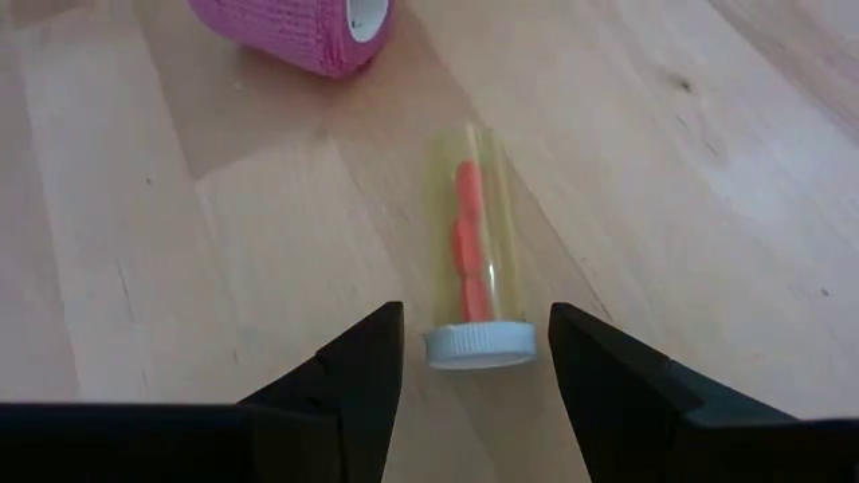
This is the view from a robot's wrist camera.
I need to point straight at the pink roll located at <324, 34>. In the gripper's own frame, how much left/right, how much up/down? Left 4.3 cm, up 7.1 cm
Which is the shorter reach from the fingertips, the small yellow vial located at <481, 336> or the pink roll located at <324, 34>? The small yellow vial
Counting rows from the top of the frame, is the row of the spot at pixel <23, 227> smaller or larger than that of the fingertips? Smaller
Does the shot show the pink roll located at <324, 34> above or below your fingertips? Above
